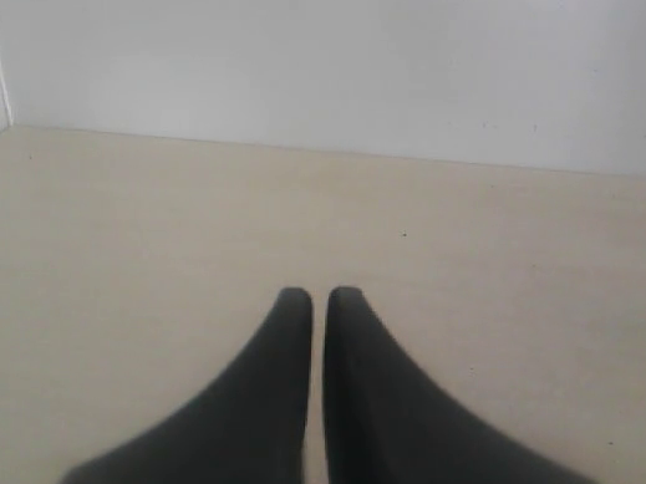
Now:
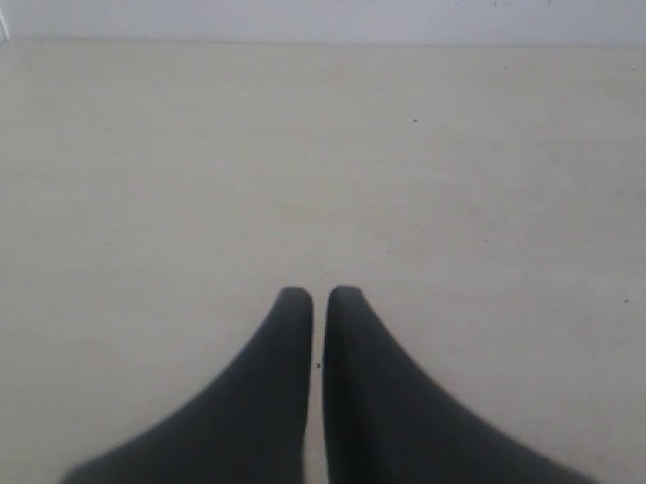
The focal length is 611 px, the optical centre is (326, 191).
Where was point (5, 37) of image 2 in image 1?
[9, 124]
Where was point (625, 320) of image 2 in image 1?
[609, 464]
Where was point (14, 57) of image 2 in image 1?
[15, 145]
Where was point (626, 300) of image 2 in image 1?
[611, 442]
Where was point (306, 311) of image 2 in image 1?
on the gripper
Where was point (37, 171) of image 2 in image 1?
[26, 265]
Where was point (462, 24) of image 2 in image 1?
[452, 141]
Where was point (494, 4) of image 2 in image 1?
[483, 125]
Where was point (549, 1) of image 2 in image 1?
[535, 126]
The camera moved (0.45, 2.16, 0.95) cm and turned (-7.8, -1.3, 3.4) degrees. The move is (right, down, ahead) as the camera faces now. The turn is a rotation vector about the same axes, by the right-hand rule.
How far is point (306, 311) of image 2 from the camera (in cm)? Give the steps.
In image 1: it moves with the camera, so can't triangulate
Depth by eye ~ 10.5 cm
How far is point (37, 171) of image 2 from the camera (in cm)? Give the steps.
In image 1: (26, 265)
Lens distortion: small
Without the rotation = (26, 265) rotated by (7.8, 1.3, -3.4) degrees = (48, 198)
Parallax in y = 198 - 171 = 27 px
Pixels from centre = 198 - 191 = 7 px
Depth = (focal length * move down - pixels from centre * move ahead) / parallax = (611 * 2.16 - 7 * 0.95) / 27 = (1319.76 - 6.65) / 27 = 1313.11 / 27 = 48.6 cm
